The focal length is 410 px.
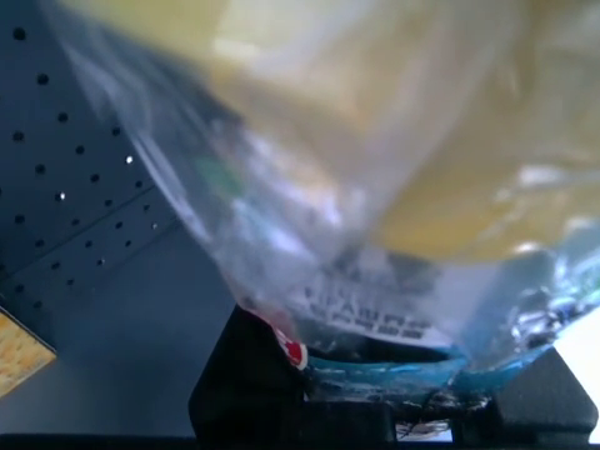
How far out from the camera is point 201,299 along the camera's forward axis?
1.090ft

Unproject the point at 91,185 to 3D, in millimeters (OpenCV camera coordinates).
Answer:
(-137, -26, 286)

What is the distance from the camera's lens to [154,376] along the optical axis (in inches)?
11.63

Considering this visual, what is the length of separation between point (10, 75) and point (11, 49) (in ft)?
0.04

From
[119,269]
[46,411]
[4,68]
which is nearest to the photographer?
[4,68]

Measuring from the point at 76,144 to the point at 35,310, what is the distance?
130mm

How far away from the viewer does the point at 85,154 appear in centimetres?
26.8

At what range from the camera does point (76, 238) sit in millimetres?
301

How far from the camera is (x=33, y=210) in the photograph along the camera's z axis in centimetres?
26.4

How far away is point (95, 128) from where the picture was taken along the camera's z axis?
10.35 inches

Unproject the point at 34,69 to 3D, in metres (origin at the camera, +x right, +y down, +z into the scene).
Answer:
(-0.133, -0.078, 0.220)

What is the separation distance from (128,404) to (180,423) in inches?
1.53

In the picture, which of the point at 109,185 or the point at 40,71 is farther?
the point at 109,185

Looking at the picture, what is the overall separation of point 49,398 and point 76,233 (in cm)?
11.0

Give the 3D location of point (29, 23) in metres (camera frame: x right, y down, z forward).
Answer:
(-0.127, -0.095, 0.206)

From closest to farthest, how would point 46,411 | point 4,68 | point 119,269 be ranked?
point 4,68 → point 46,411 → point 119,269

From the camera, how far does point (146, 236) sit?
353 mm

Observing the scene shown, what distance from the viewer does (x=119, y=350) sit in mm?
306

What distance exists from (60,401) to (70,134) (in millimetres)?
173

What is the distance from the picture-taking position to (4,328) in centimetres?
25.0

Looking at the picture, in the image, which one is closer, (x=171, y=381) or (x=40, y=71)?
(x=40, y=71)
